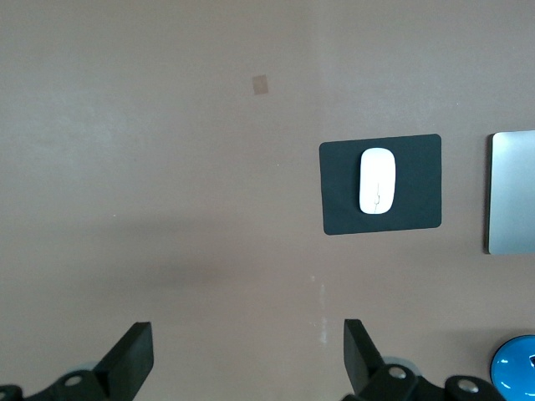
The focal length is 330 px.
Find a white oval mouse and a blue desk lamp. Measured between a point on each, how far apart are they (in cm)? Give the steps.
White oval mouse: pixel (376, 180), depth ≈ 54.5 cm
Blue desk lamp: pixel (514, 363), depth ≈ 58.2 cm
Difference in the image plane ≈ 42.0 cm
Depth difference = 58.2 - 54.5 = 3.7 cm
Straight-line distance = √(difference in the image plane² + depth difference²) = √(42.0² + 3.7²) = 42.2 cm
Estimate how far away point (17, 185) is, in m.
0.579
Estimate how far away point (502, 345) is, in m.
0.596
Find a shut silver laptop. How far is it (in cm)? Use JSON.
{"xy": [512, 201], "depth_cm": 55.2}
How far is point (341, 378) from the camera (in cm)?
62.1
